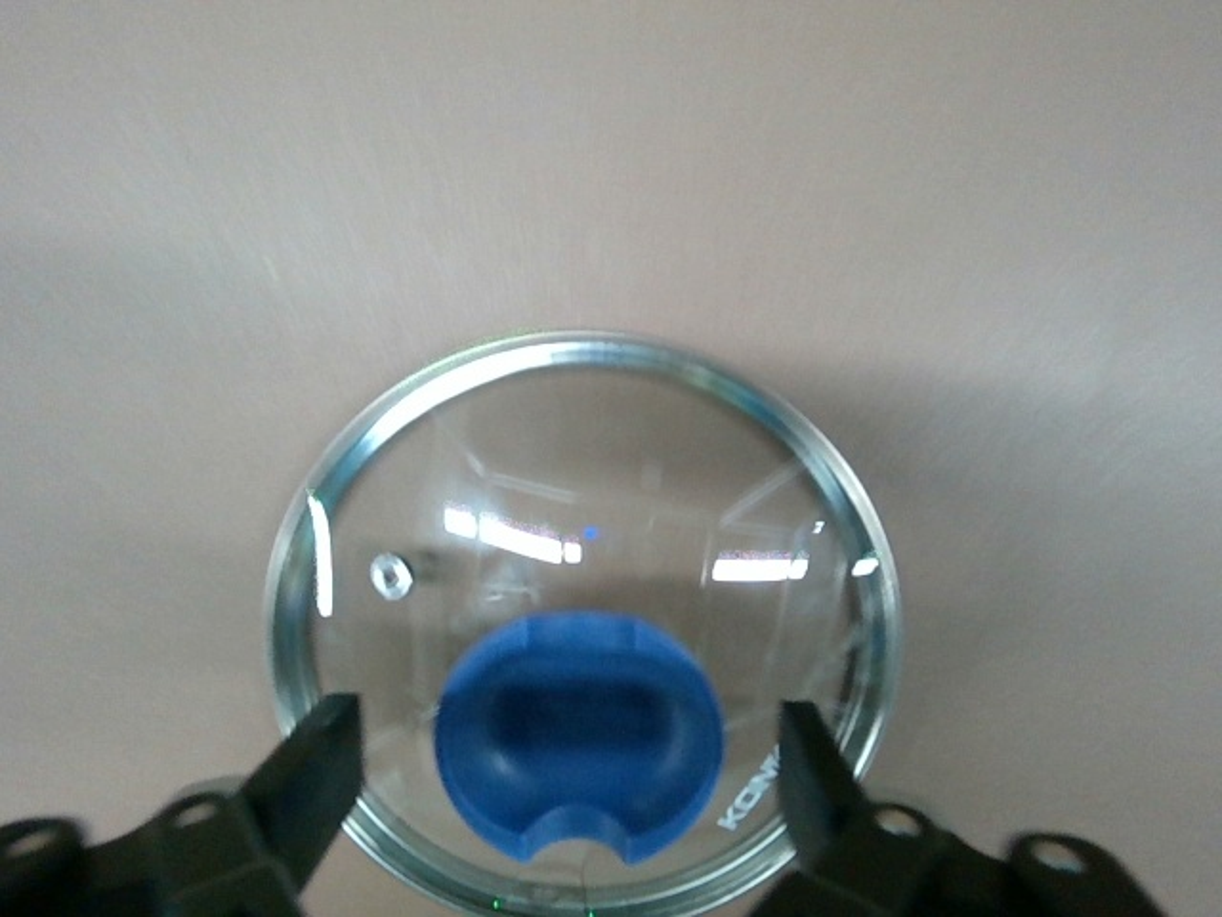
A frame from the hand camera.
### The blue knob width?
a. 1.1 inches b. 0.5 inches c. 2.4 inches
c. 2.4 inches

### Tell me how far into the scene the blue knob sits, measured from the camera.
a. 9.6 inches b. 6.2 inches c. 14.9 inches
b. 6.2 inches

